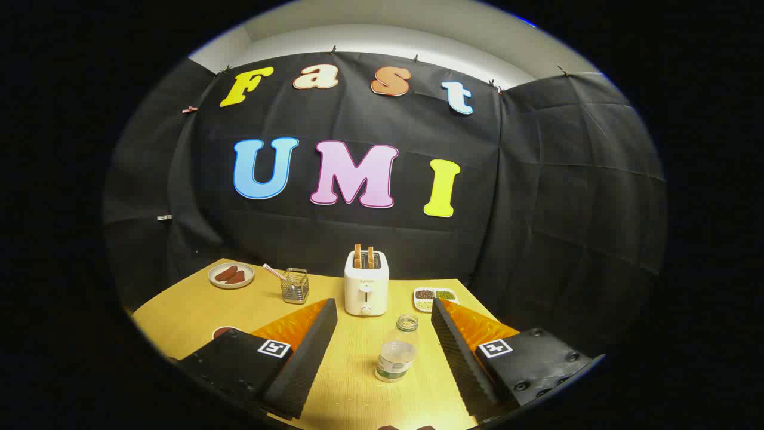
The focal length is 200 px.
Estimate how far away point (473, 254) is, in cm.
94.1
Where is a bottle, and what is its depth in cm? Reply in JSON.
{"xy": [401, 341], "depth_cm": 23.1}
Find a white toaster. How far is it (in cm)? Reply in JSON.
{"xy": [364, 281], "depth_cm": 46.8}
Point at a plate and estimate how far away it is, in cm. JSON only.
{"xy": [224, 266], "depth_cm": 57.4}
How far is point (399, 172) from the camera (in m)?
0.80
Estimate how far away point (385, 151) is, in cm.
77.6
